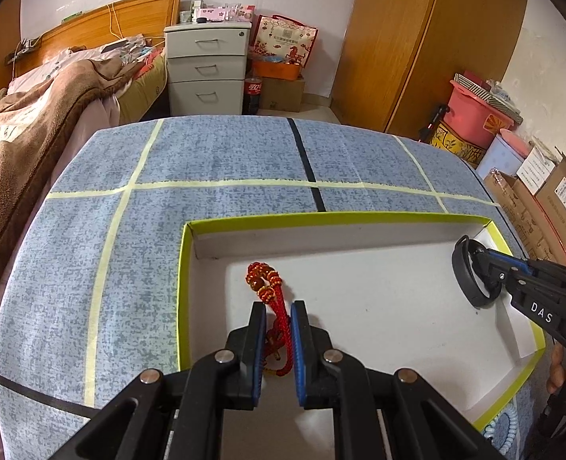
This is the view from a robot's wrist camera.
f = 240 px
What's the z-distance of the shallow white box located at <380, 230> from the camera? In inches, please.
6.3 inches
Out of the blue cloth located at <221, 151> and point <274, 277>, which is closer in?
point <274, 277>
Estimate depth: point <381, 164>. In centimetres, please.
24.8 centimetres
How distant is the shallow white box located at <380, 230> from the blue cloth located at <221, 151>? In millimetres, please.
157 millimetres
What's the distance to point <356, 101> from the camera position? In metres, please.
1.169 metres
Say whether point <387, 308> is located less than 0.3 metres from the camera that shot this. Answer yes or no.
yes
